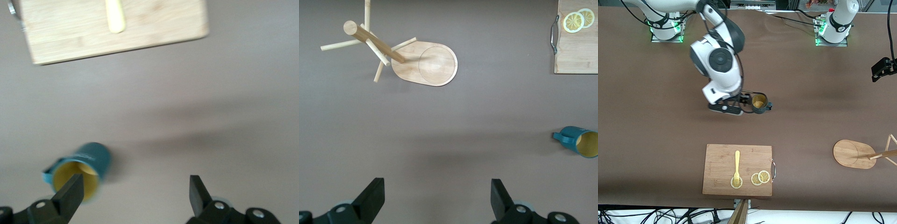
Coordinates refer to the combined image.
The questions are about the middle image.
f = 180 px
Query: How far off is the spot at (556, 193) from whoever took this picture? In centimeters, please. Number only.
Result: 62.1
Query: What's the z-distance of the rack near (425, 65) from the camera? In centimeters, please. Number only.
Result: 58.7
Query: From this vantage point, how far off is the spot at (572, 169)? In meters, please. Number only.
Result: 0.610
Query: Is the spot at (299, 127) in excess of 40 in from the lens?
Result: no
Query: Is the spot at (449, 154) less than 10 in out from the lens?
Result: no
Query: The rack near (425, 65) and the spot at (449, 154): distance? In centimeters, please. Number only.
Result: 31.0
